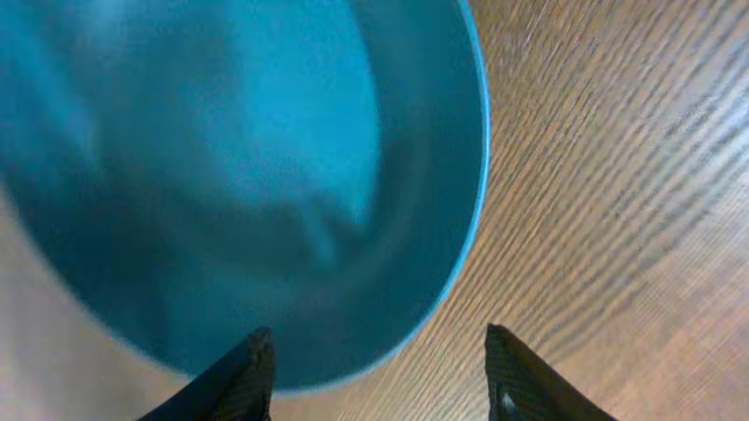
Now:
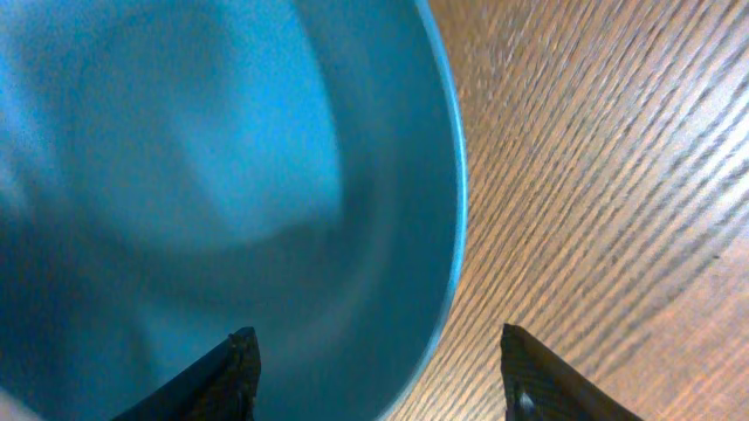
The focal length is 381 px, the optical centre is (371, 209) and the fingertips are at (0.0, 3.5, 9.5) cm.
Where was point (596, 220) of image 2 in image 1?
[601, 180]
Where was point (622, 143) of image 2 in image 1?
[624, 112]
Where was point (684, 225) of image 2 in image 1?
[678, 184]
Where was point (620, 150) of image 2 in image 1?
[623, 118]
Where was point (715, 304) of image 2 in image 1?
[706, 255]
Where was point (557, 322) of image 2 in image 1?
[566, 272]
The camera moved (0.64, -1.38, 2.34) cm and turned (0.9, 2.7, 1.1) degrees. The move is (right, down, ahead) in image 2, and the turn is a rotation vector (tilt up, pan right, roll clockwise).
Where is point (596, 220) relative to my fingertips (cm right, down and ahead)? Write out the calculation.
Same point in image 1: (601, 180)
Lens distortion: small
Without the rotation = (601, 180) rotated by (-0.9, -2.7, -1.1) degrees = (576, 183)
Parallax in y = 183 - 220 = -37 px
Pixels from centre = 183 - 209 = -26 px
Depth = (focal length × move down - pixels from centre × move ahead) / parallax = (381 × (-1.38) - (-26) × 2.34) / (-37) = (-525.78 - (-60.84)) / (-37) = -464.94 / (-37) = 12.6 cm
Right of the camera = (x - centre x) × depth / focal length = (596 - 371) × 12.6 / 381 = 7.4 cm
Down from the camera = (y - centre y) × depth / focal length = (220 - 209) × 12.6 / 381 = 0.4 cm
From the fingertips = (right, down, depth) - fingertips = (7.4, 0.4, 12.6) - (0.0, 3.5, 9.5) = (7.4, -3.1, 3.1) cm
Would the fingertips close on that exact spot? no
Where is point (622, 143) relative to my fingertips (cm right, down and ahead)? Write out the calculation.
Same point in image 1: (624, 112)
Lens distortion: small
Without the rotation = (624, 112) rotated by (-0.9, -2.7, -1.1) degrees = (596, 117)
Parallax in x = 596 - 622 = -26 px
Pixels from centre = 596 - 371 = 225 px
Depth = (focal length × move right - pixels from centre × move ahead) / parallax = (381 × 0.64 - 225 × 2.34) / (-26) = (243.84 - 526.5) / (-26) = -282.66 / (-26) = 10.9 cm
Right of the camera = (x - centre x) × depth / focal length = (622 - 371) × 10.9 / 381 = 7.2 cm
Down from the camera = (y - centre y) × depth / focal length = (143 - 209) × 10.9 / 381 = -1.9 cm
From the fingertips = (right, down, depth) - fingertips = (7.2, -1.9, 10.9) - (0.0, 3.5, 9.5) = (7.2, -5.4, 1.4) cm
Would the fingertips close on that exact spot? no
